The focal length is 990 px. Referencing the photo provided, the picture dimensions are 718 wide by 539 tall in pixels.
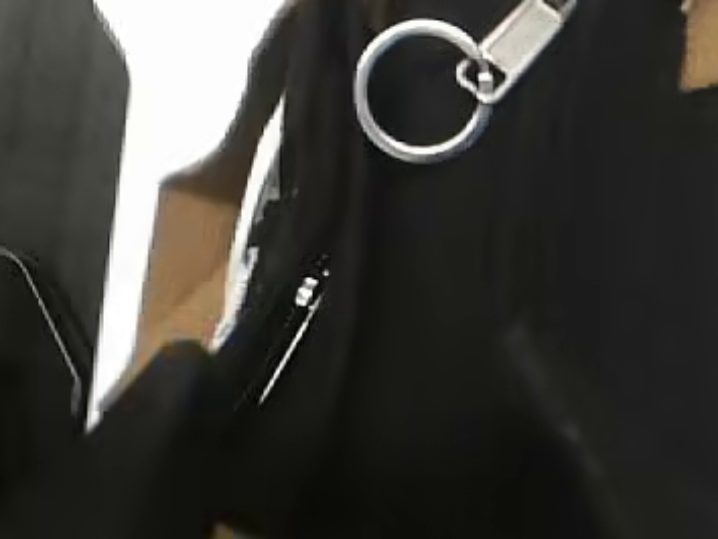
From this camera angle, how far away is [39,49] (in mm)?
1142

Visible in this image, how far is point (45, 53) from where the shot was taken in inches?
44.89

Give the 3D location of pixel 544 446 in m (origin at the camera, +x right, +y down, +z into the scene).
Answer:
(0.018, 0.017, 0.096)

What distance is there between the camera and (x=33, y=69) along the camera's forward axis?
1.134 metres

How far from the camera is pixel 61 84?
3.708ft

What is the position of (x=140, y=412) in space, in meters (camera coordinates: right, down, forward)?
(-0.021, 0.014, 0.099)

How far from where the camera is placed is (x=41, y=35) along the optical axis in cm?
114.7

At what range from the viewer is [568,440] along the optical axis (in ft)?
0.305

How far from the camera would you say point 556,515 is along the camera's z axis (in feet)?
0.304

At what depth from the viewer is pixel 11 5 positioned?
115.7 centimetres

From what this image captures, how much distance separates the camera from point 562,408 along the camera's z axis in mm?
98
